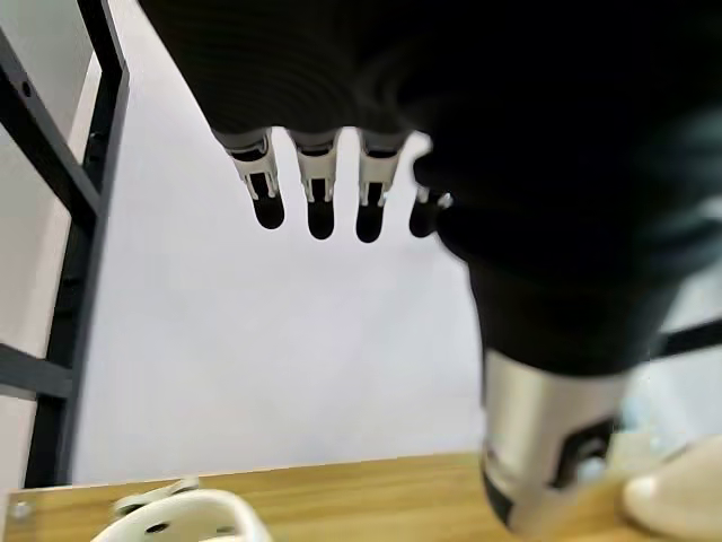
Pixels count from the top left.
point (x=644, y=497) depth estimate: 288 millimeters
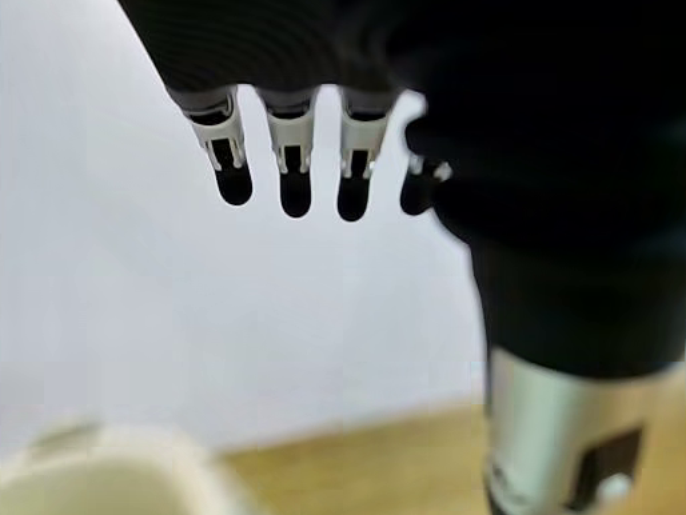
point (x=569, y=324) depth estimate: 62 millimeters
